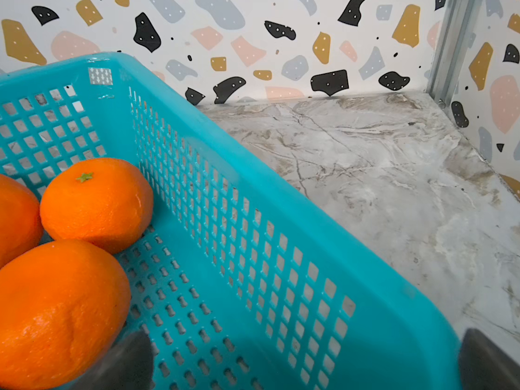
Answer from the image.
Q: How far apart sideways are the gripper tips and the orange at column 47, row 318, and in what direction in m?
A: Left by 0.124 m
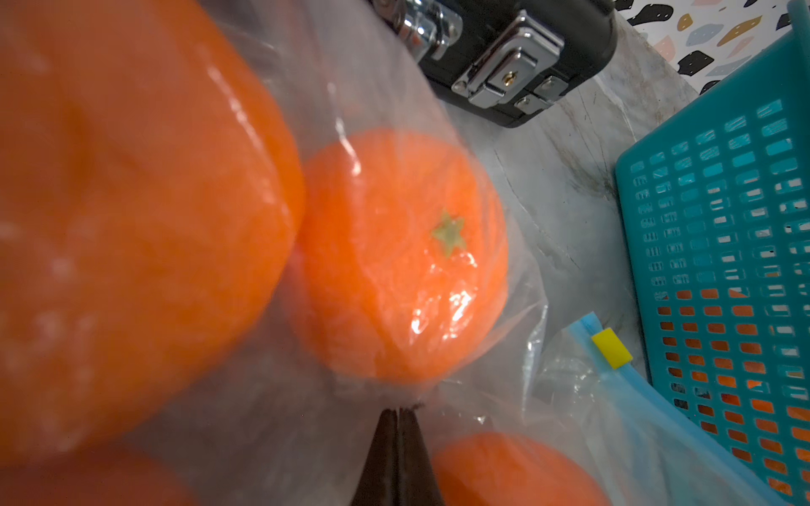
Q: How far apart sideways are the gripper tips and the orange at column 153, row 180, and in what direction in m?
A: Left by 0.042 m
